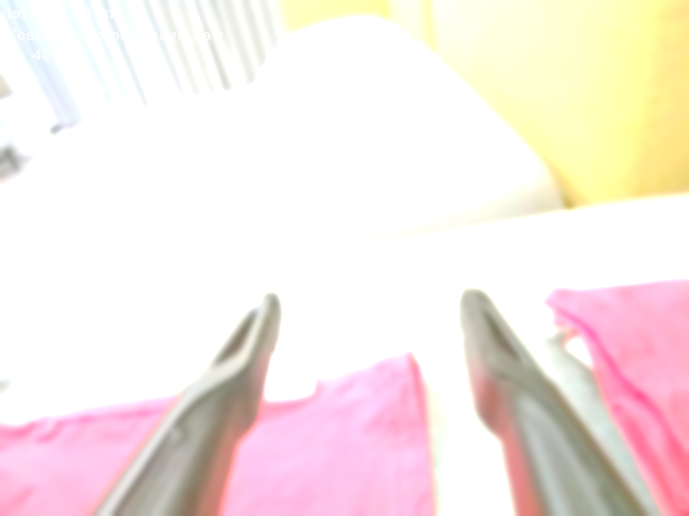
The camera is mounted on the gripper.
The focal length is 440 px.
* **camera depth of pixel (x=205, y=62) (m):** 3.35
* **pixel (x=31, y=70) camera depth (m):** 3.35
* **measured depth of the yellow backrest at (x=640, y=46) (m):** 0.40
